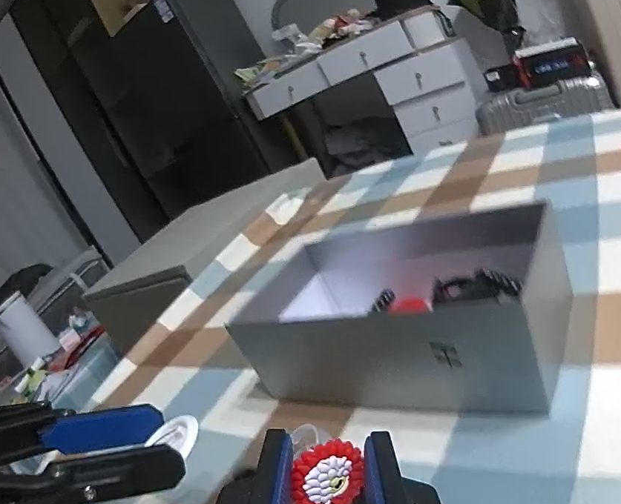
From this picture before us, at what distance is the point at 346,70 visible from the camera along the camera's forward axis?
5.758 feet

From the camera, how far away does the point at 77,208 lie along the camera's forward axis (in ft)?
10.116

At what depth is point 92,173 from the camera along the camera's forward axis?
2.838 meters

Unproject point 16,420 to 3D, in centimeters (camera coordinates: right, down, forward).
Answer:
(-14.5, 7.5, 17.8)

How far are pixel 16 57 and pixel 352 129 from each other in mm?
2463

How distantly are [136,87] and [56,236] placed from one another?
157.2 centimetres

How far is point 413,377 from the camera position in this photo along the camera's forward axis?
0.207 metres

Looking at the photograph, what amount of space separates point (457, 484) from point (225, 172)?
2.253 metres

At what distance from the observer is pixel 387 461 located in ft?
0.316

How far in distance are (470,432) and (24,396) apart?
104.7 centimetres

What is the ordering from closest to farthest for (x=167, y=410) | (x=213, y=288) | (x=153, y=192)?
(x=167, y=410), (x=213, y=288), (x=153, y=192)

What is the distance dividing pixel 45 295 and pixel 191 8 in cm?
148.7

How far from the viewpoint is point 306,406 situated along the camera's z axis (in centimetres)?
26.9

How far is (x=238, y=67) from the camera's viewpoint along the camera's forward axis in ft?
7.101

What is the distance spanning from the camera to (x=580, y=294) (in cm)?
23.5

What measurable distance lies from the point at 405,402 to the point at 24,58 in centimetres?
342.1

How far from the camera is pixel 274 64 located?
2.075m

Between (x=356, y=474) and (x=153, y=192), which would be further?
(x=153, y=192)

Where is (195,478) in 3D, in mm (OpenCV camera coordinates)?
(-73, 138, 253)

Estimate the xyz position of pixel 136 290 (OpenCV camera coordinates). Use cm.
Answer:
(-27.6, 5.4, 69.1)

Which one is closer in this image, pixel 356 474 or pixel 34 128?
pixel 356 474

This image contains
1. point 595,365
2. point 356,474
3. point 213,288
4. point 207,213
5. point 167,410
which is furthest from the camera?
point 207,213

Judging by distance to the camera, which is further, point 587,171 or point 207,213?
point 207,213
